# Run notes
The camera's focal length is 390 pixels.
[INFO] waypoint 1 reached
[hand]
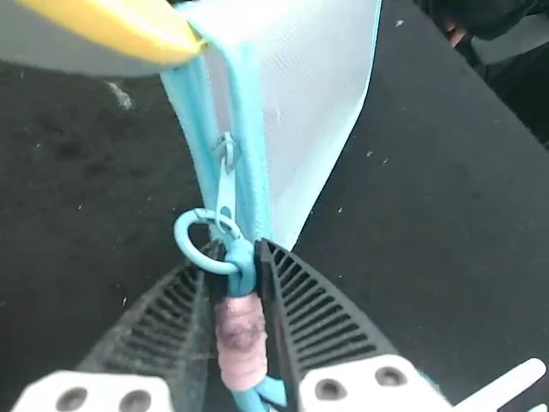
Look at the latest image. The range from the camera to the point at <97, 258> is 7.2 inches.
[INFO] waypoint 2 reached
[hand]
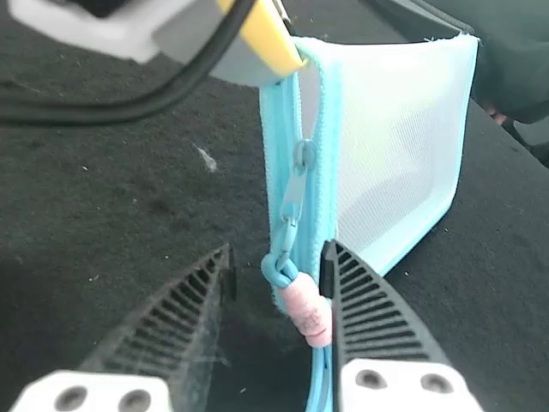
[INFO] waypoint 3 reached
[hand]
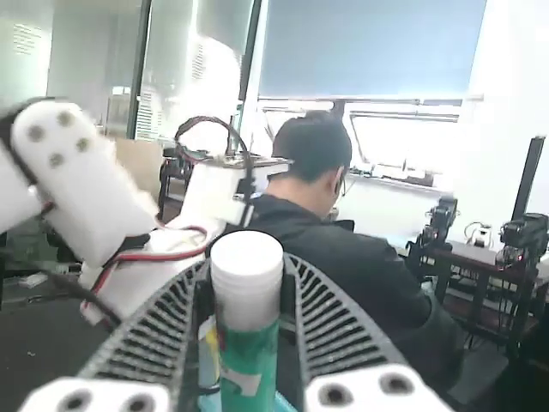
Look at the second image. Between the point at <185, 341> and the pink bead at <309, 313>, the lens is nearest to the point at <185, 341>.
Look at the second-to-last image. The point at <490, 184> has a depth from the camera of 13.1 inches.
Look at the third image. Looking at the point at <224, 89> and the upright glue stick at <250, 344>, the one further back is the point at <224, 89>.
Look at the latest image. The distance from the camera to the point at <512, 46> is 84.1 inches.
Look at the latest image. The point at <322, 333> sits 3.6 inches from the camera.
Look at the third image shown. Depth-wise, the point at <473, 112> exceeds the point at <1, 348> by 71.5 inches.
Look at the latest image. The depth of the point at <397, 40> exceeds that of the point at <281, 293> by 94.1 inches.
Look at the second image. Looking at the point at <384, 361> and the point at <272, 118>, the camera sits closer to the point at <384, 361>.
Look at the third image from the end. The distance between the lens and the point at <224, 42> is 4.1 inches.
